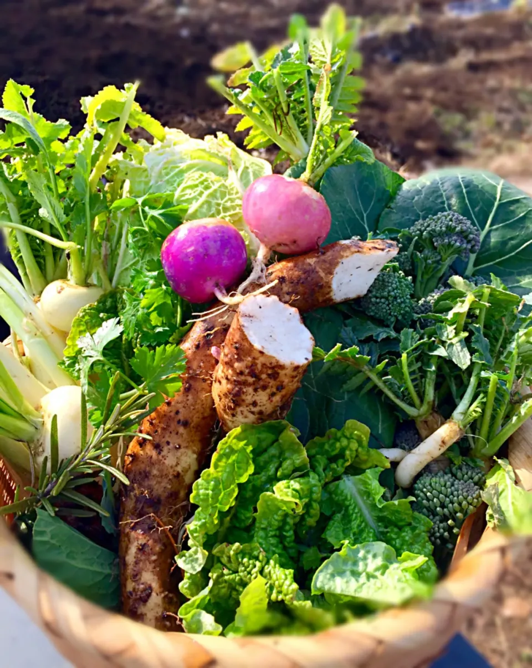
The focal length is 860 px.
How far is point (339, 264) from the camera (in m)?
0.738
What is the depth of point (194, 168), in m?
0.870
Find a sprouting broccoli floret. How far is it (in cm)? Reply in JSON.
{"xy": [448, 500], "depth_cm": 69.4}
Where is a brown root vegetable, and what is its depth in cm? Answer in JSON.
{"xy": [197, 424], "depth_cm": 74.0}
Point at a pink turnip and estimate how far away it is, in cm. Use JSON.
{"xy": [203, 258], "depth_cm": 72.9}
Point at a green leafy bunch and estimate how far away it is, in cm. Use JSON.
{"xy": [297, 534], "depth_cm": 68.6}
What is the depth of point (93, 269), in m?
0.836
